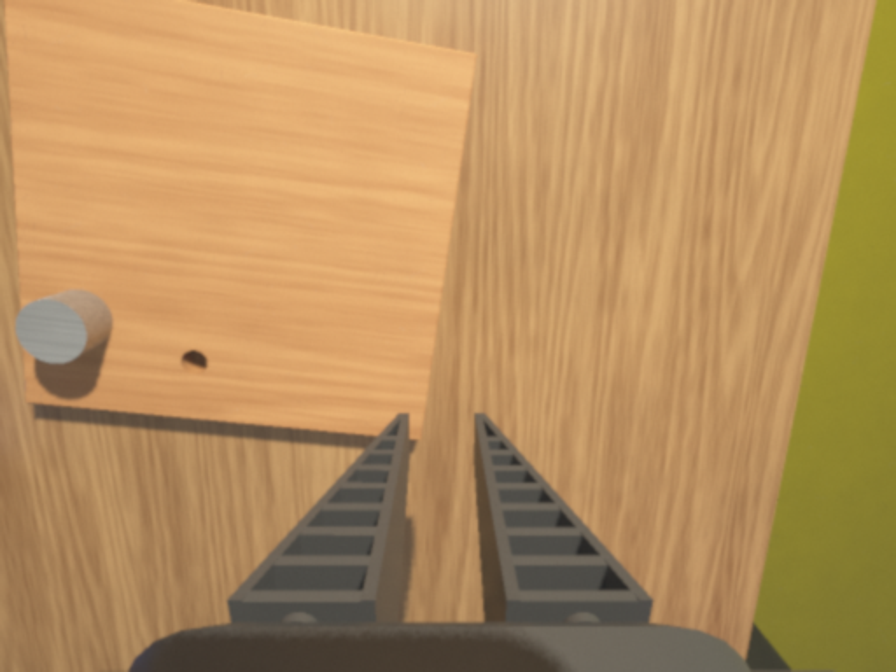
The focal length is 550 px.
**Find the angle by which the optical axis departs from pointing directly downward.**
16 deg

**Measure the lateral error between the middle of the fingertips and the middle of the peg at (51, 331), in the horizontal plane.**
11.4 cm

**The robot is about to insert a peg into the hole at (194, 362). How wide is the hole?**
0.8 cm

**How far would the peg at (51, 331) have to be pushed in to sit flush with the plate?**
1.5 cm

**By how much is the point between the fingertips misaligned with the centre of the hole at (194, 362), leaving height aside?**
7.9 cm

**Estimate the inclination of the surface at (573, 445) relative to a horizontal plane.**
0 deg

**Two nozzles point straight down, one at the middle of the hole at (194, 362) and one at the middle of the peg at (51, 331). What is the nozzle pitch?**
3.6 cm

